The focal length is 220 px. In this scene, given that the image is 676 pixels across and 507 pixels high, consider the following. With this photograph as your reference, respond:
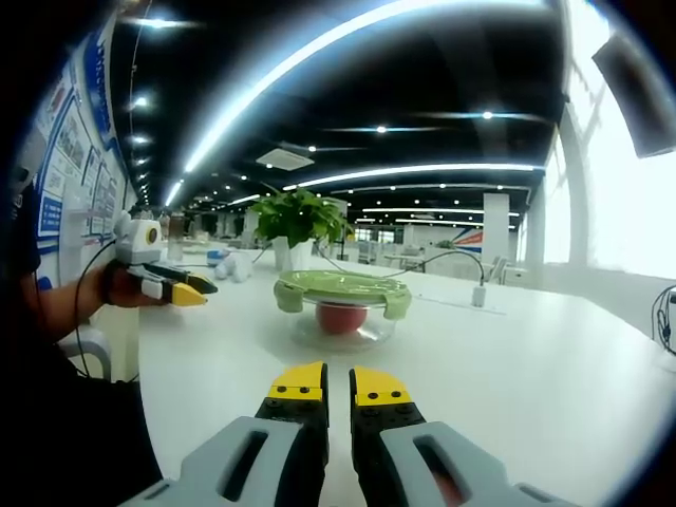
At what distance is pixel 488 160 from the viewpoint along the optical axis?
3428 millimetres

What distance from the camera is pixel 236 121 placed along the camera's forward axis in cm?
299.5

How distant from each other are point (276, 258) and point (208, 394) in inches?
29.18

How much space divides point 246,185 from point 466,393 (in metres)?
6.111

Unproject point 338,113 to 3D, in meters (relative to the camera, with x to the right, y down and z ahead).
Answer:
(-0.183, -2.301, 2.945)

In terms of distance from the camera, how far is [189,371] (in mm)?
142

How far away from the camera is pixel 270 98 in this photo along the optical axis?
251.7cm

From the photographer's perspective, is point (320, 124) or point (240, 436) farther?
point (320, 124)

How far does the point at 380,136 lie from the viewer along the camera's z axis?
352.3 cm

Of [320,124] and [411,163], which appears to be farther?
[411,163]

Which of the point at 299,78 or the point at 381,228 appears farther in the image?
the point at 381,228

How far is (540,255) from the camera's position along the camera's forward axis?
10.468 ft

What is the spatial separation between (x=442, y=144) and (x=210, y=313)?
13.955 feet

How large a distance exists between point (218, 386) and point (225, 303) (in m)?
0.249

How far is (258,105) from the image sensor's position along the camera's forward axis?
2641 millimetres

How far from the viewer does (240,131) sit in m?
3.294

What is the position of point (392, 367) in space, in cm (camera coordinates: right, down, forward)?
(4.4, 11.1, 21.1)

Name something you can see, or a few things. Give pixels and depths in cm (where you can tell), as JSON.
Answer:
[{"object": "potted plant", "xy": [301, 223], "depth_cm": 74.7}, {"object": "green latched lid", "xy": [340, 285]}, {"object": "clear glass container", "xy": [340, 327]}, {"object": "white tabletop", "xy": [507, 359], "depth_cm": 20.8}]
